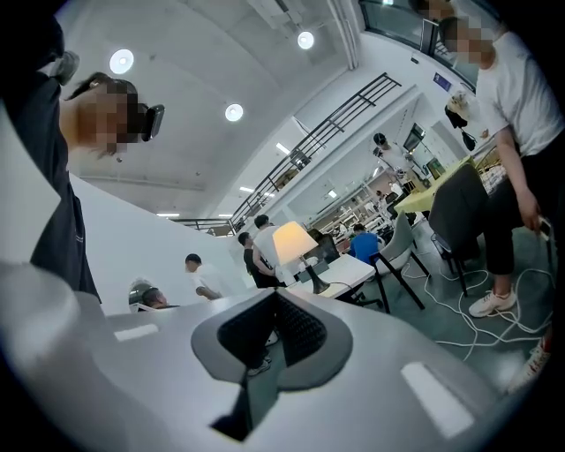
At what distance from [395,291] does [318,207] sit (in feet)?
12.94

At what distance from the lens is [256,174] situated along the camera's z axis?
5.41 m

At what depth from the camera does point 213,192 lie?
215.86 inches

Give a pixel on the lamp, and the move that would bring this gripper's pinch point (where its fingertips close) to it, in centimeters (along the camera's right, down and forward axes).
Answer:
[294, 242], offset (6.7, 2.8, 46.6)

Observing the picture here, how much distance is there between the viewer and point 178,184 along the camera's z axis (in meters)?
4.43

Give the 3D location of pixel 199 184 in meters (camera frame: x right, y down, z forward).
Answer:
(-3.370, -1.638, 4.914)

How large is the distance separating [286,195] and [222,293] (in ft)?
10.09

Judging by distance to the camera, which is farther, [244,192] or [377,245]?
[244,192]

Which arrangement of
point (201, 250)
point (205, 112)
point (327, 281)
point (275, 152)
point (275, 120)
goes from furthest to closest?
point (275, 152)
point (275, 120)
point (205, 112)
point (201, 250)
point (327, 281)

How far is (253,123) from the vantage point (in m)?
3.73

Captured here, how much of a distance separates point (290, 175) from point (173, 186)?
457.8 cm

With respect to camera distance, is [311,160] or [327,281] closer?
[327,281]

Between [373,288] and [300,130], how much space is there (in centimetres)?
503.2

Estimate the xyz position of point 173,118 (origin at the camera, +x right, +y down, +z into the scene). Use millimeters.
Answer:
(-3099, -3041, 2621)

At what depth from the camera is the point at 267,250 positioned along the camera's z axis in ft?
5.15

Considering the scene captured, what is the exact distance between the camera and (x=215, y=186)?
5313mm

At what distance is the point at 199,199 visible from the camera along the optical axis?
5474mm

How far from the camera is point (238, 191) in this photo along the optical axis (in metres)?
5.79
